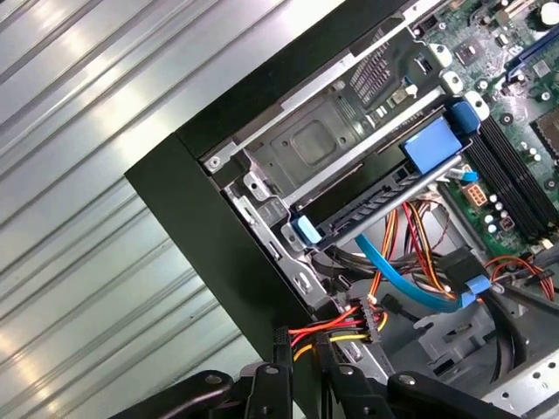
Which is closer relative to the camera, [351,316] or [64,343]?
[351,316]

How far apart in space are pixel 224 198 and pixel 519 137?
0.296 meters

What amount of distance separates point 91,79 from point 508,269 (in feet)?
1.491

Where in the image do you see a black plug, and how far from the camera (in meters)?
[371, 323], 0.181 meters

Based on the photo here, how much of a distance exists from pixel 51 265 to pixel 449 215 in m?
0.413

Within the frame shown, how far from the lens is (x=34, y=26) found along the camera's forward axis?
34.7cm

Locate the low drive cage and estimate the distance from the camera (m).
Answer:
(323, 148), 0.341 m

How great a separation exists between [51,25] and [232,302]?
0.355 meters

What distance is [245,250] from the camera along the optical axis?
18.0 cm

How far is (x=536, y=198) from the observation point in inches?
12.52

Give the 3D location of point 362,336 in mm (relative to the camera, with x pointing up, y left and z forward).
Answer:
(-65, -44, 182)

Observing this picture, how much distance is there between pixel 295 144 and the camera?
1.120ft

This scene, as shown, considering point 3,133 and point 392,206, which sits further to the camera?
point 3,133

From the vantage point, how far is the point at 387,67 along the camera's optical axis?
0.761 feet

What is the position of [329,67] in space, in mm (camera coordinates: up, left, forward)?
(75, -26, 176)

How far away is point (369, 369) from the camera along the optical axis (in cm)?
18.7

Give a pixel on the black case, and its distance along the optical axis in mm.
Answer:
(218,243), 180 mm

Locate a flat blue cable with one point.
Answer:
(398,282)

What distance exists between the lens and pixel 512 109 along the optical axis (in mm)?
319

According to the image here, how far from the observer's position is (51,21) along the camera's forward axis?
346 millimetres

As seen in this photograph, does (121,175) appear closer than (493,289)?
No
